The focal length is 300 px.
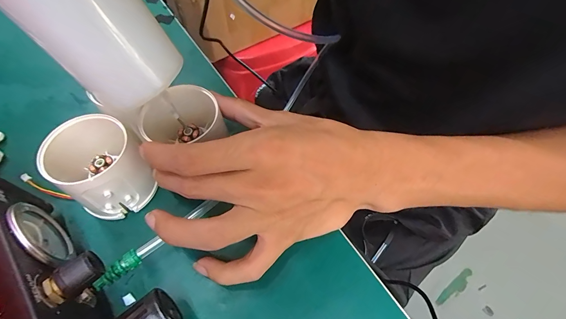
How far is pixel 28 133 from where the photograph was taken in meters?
0.259

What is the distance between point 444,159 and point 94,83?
0.212m

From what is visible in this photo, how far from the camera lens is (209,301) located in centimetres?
18.8

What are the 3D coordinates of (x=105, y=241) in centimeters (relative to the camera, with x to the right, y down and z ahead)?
(-12.1, 5.6, 20.6)

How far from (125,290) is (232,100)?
141 millimetres

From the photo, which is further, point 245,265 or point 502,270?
point 502,270

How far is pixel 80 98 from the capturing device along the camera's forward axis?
275 mm

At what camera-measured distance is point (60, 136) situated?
19.2 centimetres

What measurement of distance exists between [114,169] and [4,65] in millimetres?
236

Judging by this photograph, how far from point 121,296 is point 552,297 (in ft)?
3.530

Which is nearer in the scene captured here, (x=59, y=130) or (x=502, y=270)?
(x=59, y=130)

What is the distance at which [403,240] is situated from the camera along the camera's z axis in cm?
34.7

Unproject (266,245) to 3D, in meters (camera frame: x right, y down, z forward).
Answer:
(-0.010, 0.051, 0.181)

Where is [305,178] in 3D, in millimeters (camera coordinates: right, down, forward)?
(13, 11, 177)

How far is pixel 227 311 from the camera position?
0.185 metres

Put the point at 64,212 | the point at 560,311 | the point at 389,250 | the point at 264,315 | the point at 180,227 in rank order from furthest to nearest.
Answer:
the point at 560,311 → the point at 389,250 → the point at 64,212 → the point at 264,315 → the point at 180,227

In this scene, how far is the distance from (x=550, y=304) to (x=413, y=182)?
0.946 meters

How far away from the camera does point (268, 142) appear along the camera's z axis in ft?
0.549

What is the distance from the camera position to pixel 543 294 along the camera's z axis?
0.820 metres

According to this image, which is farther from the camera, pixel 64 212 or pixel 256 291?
pixel 64 212

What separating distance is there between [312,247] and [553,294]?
0.995m

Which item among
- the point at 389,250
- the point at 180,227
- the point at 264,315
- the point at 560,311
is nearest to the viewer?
the point at 180,227

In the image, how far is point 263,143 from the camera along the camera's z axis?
166mm
